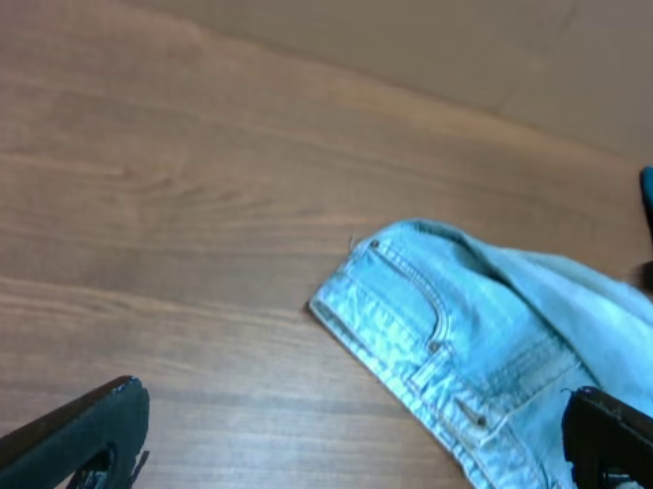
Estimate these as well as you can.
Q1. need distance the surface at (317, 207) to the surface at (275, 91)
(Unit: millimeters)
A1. ~172mm

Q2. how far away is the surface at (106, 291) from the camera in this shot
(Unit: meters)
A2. ~0.349m

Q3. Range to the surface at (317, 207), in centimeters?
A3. ~45.7cm

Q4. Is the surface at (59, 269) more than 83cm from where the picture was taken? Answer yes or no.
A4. no

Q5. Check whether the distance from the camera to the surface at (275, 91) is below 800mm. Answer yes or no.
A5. yes

